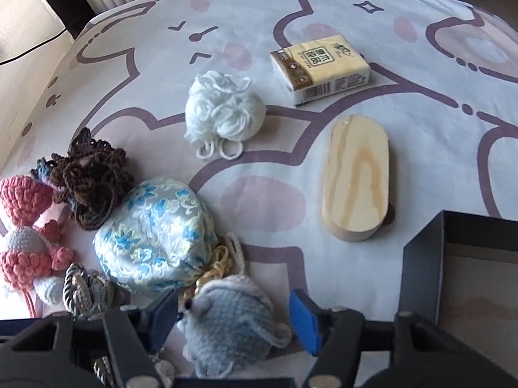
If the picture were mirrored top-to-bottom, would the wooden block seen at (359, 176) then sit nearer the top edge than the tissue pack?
yes

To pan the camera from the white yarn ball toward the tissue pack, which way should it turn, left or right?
right

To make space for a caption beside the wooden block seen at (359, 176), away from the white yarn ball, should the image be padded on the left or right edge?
right

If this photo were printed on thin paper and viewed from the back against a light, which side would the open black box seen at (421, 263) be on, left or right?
left

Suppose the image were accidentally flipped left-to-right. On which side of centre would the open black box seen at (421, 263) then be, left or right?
left

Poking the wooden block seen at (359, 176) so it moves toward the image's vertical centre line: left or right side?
right

